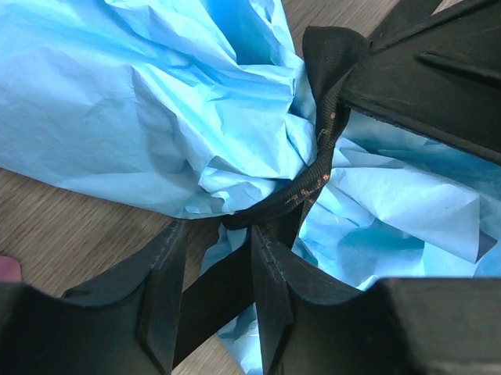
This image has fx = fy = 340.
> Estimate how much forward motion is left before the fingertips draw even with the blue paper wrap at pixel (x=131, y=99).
1.8 cm.
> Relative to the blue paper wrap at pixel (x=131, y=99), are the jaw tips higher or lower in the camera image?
Lower.
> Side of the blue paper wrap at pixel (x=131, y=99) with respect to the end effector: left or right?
Left.
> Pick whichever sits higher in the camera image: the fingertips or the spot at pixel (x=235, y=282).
The fingertips.
